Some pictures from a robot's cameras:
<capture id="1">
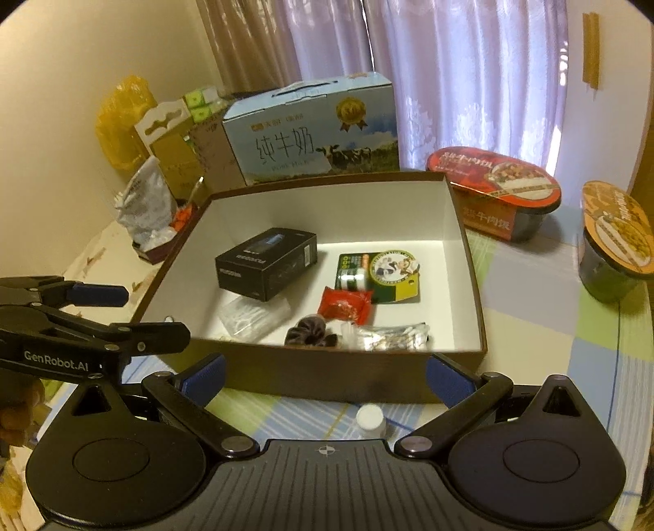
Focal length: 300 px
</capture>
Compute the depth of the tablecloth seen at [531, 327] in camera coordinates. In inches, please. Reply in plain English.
About 11.9 in from the camera.
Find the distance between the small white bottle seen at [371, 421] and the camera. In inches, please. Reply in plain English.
9.7 in.
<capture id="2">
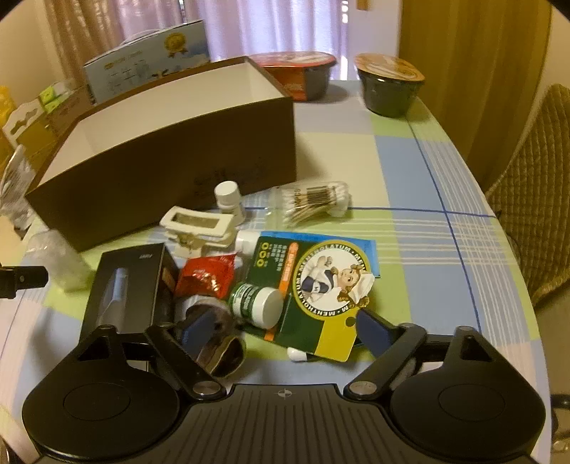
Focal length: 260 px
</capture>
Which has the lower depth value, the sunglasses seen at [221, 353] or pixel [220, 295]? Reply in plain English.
The sunglasses seen at [221, 353] is in front.
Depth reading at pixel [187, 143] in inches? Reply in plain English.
9.6 in or so.
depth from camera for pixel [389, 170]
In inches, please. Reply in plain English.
Close to 13.2 in.
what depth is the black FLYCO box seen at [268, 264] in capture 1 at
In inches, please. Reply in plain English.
13.5 in from the camera.
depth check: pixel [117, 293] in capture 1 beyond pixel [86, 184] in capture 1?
no
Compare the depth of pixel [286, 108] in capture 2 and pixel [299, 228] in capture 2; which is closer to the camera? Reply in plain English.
Pixel [286, 108] in capture 2 is nearer the lens.
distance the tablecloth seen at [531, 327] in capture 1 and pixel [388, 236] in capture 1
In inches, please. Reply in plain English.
Approximately 9.3 in.
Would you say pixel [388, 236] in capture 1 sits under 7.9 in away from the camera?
no
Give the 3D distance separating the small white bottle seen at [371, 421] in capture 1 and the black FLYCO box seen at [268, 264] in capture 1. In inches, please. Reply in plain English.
7.9 in
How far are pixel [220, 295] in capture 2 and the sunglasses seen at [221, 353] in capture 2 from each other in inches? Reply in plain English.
I get 2.6 in.
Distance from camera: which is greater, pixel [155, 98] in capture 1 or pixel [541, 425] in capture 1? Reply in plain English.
pixel [155, 98] in capture 1
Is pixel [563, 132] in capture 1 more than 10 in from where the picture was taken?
yes
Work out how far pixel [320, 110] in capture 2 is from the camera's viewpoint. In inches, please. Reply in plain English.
Approximately 17.8 in.
